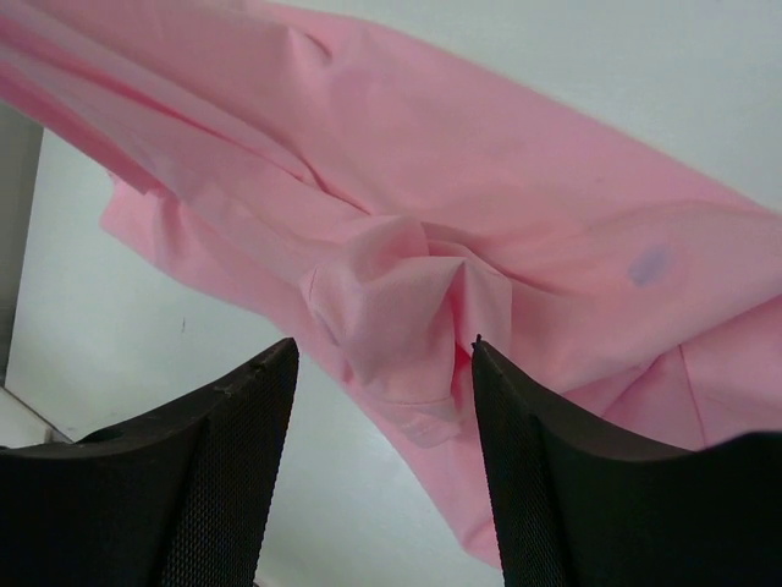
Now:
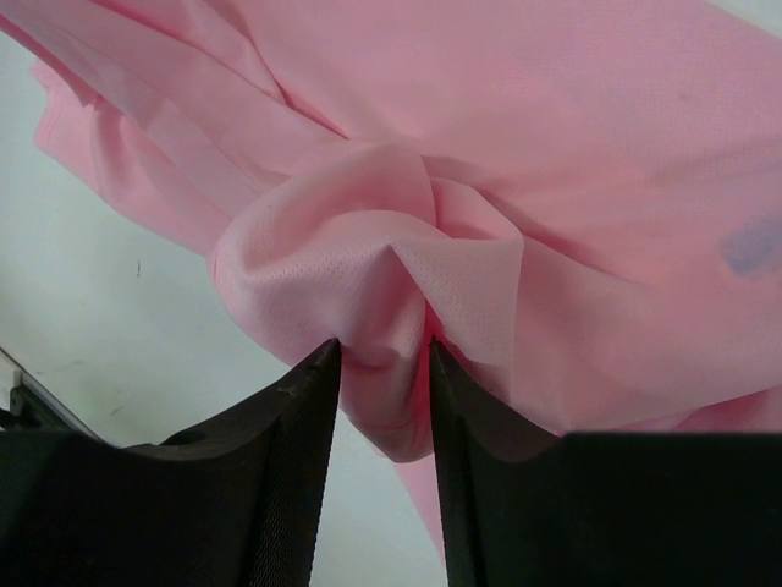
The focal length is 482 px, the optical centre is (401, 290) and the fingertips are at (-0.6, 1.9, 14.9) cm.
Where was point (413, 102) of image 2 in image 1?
[417, 187]
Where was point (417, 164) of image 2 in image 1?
[421, 231]
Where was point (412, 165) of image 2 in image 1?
[420, 231]
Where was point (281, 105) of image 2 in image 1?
[320, 192]
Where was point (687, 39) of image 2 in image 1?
[595, 144]
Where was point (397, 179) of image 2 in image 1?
[414, 236]
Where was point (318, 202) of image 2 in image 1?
[380, 249]
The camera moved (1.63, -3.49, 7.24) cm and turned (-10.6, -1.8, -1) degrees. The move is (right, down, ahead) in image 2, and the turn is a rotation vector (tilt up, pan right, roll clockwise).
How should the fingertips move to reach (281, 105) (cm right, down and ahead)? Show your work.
In image 1: (320, 192)
Lens distortion: small
With the camera's turn undone = (320, 192) rotated by (10.6, 1.8, 1) degrees = (334, 94)
Shift in x = 334 - 281 = 53 px
Pixels from centre = 334 - 401 = -67 px
Depth = (focal length * move right - pixels from centre * move ahead) / shift = (482 * 1.63 - (-67) * 7.24) / 53 = (785.66 - (-485.08)) / 53 = 1270.74 / 53 = 24.0 cm
Right of the camera = (x - centre x) * depth / focal length = (281 - 401) * 24.0 / 482 = -6.0 cm
Down from the camera = (y - centre y) * depth / focal length = (105 - 290) * 24.0 / 482 = -9.2 cm
From the fingertips = (right, down, depth) - fingertips = (-6.0, -9.2, 24.0) - (-0.6, 1.9, 14.9) = (-5.4, -11.1, 9.1) cm
Is that point where the fingertips would close? no
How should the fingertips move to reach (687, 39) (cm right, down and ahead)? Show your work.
In image 1: (595, 144)
Lens distortion: small
With the camera's turn undone = (595, 144) rotated by (10.6, 1.8, 1) degrees = (633, 41)
Shift in x = 633 - 687 = -54 px
Pixels from centre = 633 - 401 = 232 px
Depth = (focal length * move right - pixels from centre * move ahead) / shift = (482 * 1.63 - 232 * 7.24) / (-54) = (785.66 - 1679.68) / (-54) = -894.02 / (-54) = 16.6 cm
Right of the camera ~ 10.0 cm
Down from the camera ~ -8.8 cm
From the fingertips = (right, down, depth) - fingertips = (10.0, -8.8, 16.6) - (-0.6, 1.9, 14.9) = (10.6, -10.7, 1.7) cm
Is that point where the fingertips would close? no
